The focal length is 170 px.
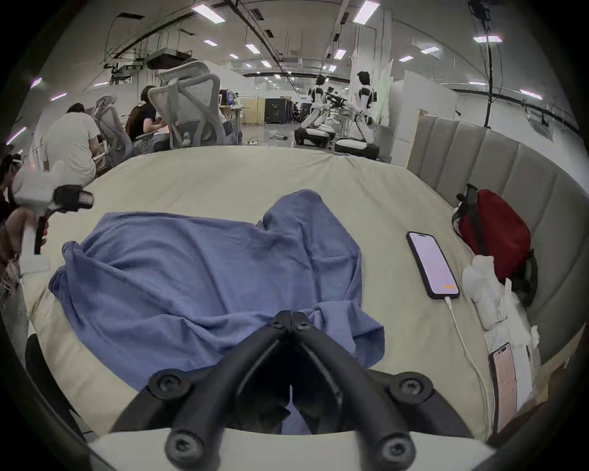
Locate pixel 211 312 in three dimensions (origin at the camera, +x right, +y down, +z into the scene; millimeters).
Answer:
(-96, 89, 175)

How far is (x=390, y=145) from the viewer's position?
7.696ft

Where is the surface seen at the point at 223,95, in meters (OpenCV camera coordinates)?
(-0.770, -1.513, 1.382)

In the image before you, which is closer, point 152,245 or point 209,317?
point 209,317

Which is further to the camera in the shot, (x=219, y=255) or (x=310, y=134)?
(x=310, y=134)

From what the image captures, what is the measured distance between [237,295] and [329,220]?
202 millimetres

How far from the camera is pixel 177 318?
0.495 ft

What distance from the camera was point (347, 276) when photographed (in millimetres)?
227

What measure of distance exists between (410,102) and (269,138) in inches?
119.96

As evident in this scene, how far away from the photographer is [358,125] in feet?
7.393

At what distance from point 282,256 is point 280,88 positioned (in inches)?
290.39

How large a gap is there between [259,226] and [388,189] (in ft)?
1.457

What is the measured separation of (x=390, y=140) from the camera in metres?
2.332

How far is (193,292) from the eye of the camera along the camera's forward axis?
7.49 inches

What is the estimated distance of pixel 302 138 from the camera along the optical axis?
10.113 feet

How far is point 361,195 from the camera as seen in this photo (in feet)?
1.463

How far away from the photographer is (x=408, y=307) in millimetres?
196

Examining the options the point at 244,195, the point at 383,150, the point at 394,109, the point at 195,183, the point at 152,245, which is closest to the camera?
the point at 152,245

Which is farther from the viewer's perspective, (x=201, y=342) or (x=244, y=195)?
(x=244, y=195)

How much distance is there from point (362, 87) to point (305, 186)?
259.0cm

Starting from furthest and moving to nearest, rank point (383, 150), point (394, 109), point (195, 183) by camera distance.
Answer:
point (383, 150), point (394, 109), point (195, 183)

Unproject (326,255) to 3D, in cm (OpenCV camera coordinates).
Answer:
(4.6, 2.9, 25.1)

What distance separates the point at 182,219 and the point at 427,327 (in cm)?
43.9
